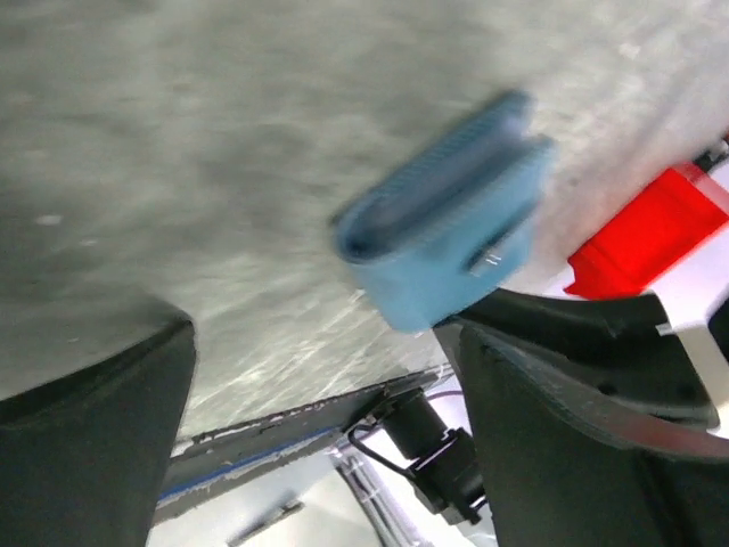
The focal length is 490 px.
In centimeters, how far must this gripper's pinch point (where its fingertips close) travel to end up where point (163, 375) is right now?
4.8

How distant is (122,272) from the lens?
110 mm

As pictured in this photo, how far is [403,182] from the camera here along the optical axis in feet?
0.516

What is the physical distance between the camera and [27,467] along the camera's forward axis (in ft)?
0.228

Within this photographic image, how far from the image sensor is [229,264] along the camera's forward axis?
136 millimetres

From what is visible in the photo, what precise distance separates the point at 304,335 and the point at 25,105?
165 millimetres

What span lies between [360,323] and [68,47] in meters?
0.207

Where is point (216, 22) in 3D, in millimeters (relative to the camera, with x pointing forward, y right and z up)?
(77, -23, 40)

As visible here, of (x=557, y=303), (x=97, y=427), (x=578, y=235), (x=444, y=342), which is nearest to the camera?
(x=97, y=427)

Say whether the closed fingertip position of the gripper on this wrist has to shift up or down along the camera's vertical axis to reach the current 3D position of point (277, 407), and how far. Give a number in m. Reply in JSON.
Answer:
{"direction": "down", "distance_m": 0.063}

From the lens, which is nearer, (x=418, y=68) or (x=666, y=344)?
(x=418, y=68)

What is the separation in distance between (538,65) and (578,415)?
118mm

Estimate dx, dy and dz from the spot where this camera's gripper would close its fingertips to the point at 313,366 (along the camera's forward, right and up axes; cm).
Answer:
(12.7, -1.7, -3.4)

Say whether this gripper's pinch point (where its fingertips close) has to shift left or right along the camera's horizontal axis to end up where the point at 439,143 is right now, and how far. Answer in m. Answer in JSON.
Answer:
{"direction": "right", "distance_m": 0.035}

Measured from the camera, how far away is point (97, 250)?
0.099 meters

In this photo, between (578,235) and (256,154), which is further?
(578,235)

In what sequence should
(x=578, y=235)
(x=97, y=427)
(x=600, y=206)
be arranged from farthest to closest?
1. (x=578, y=235)
2. (x=600, y=206)
3. (x=97, y=427)

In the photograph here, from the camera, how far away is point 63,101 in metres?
0.071

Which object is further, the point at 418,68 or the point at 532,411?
the point at 418,68

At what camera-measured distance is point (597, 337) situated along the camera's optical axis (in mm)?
261

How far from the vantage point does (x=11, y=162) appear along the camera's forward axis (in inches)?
2.87

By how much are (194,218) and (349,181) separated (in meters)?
0.047

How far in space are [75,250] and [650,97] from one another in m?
0.284

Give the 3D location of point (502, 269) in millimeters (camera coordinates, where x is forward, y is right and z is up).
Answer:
(211, 58, 2)

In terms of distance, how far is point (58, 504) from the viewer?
0.254 feet

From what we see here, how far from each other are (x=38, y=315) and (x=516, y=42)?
139mm

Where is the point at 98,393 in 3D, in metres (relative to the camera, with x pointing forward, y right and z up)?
(0.090, -0.050, -0.023)
